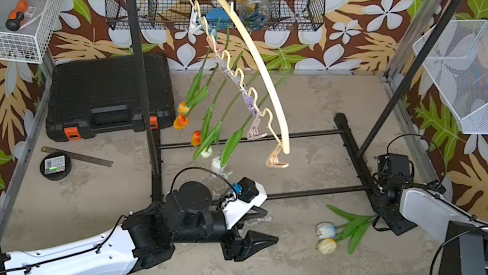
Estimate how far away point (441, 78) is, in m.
1.02
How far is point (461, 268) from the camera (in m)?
0.45
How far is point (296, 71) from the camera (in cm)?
127.7
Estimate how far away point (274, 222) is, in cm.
90.2
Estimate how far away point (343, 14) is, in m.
1.09
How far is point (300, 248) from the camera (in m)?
0.87
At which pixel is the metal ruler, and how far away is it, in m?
(85, 158), 1.018 m
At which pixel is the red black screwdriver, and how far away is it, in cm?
(15, 21), 81.0 cm
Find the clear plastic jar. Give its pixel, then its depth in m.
(255, 13), 0.979 m
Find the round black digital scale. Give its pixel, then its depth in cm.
(54, 167), 97.9 cm
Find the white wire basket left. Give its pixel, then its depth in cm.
(10, 14), 81.4 cm
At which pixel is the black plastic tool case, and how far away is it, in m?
(93, 100), 1.073 m
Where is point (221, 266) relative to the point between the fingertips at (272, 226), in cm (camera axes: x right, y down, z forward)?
-9.2, 14.6, 15.3
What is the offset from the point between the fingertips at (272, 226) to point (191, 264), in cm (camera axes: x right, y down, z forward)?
-16.2, 14.4, 16.2
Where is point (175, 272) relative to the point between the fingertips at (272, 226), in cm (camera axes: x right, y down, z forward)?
-19.9, 15.8, 14.8
